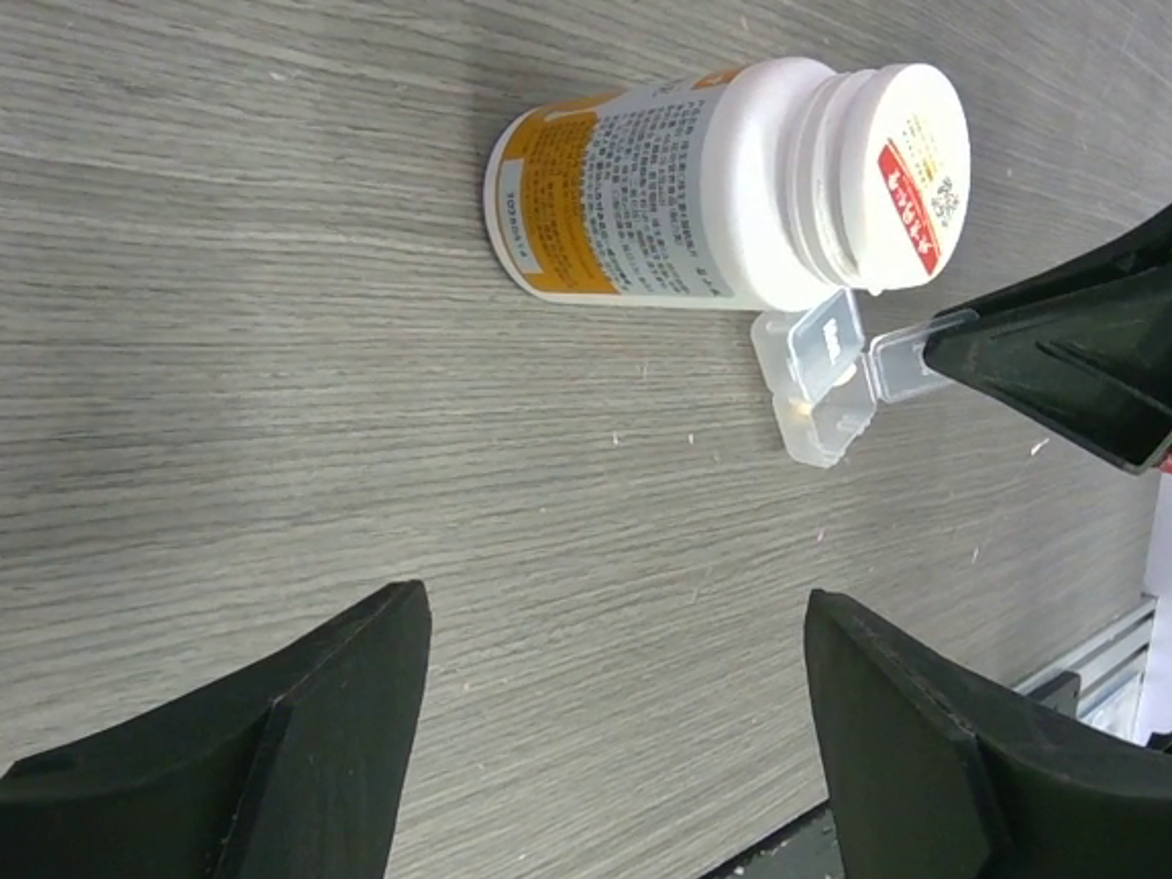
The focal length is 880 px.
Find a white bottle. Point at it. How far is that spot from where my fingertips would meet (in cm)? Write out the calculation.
Where the fingertips would meet: at (610, 600), depth ~ 14.9 cm
White bottle: at (753, 188), depth ~ 16.3 cm
Forward = object depth - fingertip depth = 16.3 - 14.9 = 1.4 cm
Right of the fingertips ~ 2.6 cm
Down from the fingertips ~ -7.5 cm
Straight-line distance = sqrt(forward**2 + right**2 + down**2) = sqrt(1.4**2 + 2.6**2 + (-7.5)**2) = 8.1 cm
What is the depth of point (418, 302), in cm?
21.1
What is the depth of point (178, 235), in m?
0.17
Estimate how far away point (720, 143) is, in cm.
16.5
